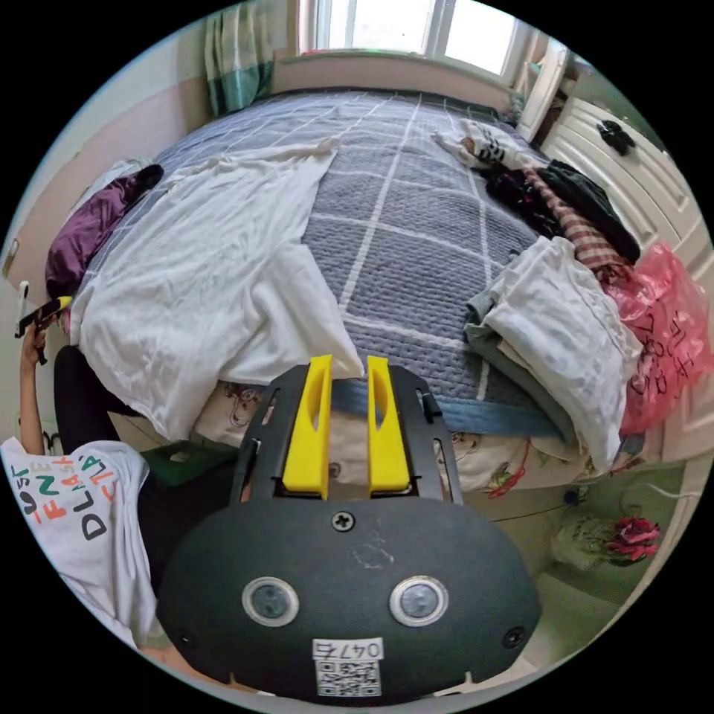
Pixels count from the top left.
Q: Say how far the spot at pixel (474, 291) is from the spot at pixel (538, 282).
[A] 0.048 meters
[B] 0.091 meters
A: [B] 0.091 meters
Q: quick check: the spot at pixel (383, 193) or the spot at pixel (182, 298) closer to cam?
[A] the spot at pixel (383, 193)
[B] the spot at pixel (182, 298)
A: [B] the spot at pixel (182, 298)
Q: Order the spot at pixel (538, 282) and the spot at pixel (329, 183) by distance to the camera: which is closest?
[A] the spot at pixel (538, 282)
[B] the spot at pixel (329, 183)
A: [A] the spot at pixel (538, 282)
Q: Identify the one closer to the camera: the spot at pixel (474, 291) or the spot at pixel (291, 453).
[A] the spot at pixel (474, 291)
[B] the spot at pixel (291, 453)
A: [B] the spot at pixel (291, 453)
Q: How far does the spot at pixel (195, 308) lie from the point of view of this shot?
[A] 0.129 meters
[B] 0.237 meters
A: [B] 0.237 meters
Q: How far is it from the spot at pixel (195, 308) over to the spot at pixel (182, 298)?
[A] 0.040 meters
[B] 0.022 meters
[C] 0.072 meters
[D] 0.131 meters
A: [A] 0.040 meters
